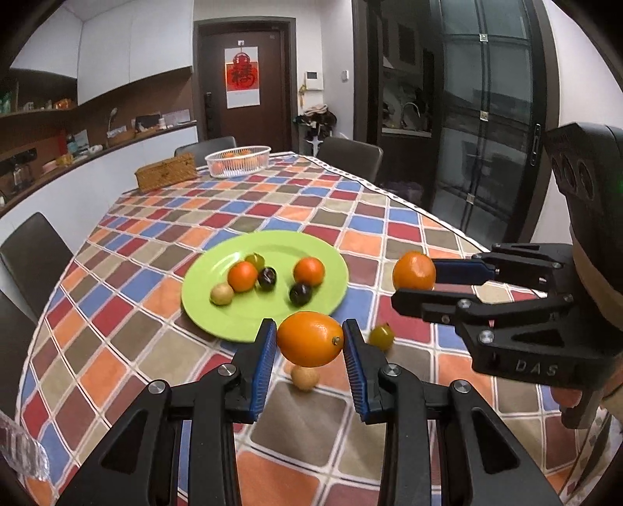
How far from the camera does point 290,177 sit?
742 millimetres

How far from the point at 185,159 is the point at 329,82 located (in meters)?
1.829

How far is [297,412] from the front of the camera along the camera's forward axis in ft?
0.590

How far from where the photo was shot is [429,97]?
2.278 m

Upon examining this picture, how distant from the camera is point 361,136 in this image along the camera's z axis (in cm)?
178.9

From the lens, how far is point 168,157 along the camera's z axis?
5.017 feet

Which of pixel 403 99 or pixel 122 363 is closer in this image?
pixel 122 363

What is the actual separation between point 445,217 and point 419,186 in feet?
3.545

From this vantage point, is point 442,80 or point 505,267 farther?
point 442,80

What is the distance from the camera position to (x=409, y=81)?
6.911 feet

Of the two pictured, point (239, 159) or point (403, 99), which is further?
point (403, 99)

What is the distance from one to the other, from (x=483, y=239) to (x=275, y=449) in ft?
4.785

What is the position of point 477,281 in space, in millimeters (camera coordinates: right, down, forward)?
(114, 11, 133)

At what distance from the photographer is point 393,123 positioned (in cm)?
235.9

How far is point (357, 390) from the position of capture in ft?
0.265

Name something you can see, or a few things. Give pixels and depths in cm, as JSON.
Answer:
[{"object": "green grape", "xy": [381, 337], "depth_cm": 21.9}, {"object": "wicker box", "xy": [166, 171], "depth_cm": 76.2}, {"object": "orange", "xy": [310, 339], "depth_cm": 10.7}, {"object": "tan fruit", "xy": [305, 376], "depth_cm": 18.8}, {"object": "white basket", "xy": [238, 160], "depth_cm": 77.7}, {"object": "green plate", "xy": [312, 249], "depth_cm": 35.8}]

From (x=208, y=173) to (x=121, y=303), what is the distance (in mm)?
748

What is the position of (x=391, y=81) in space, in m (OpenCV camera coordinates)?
(0.957, -2.139, 2.064)
